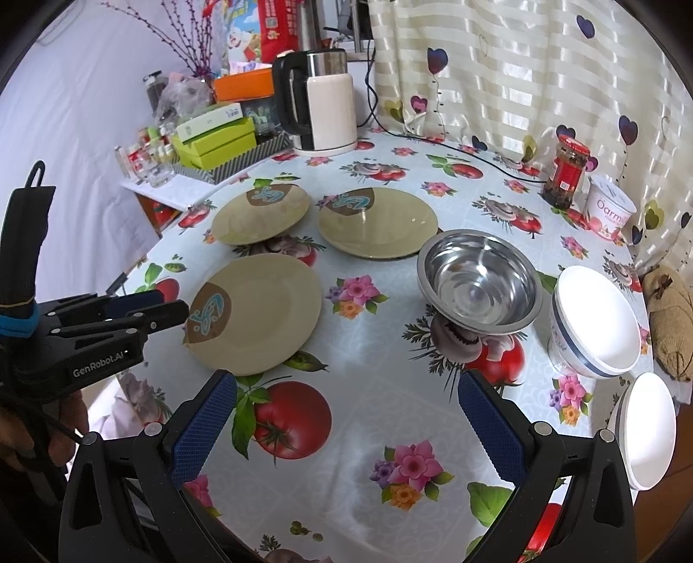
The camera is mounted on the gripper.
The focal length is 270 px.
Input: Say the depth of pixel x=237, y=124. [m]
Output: I'd estimate 0.465 m.
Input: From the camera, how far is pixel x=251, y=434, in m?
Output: It's 0.187 m away.
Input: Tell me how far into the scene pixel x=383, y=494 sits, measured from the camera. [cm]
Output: Estimated at 15.2 cm.
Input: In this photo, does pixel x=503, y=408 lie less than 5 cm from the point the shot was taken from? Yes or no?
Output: No.
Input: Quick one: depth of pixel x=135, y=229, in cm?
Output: It's roughly 86.1 cm from the lens.
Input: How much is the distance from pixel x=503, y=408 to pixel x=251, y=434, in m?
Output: Best guess: 0.189 m.
